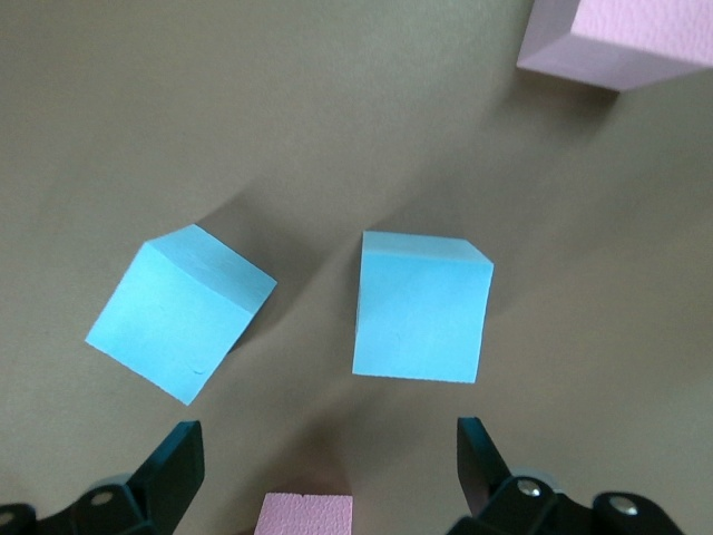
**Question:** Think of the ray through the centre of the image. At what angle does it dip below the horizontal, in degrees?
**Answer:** 76

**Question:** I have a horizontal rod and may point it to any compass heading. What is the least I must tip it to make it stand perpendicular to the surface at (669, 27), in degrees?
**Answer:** 88

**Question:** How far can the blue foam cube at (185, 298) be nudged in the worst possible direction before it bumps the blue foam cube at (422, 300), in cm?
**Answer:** 4.8

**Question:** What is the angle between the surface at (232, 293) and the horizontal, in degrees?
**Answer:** 89

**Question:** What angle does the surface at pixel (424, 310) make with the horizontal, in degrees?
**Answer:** 1

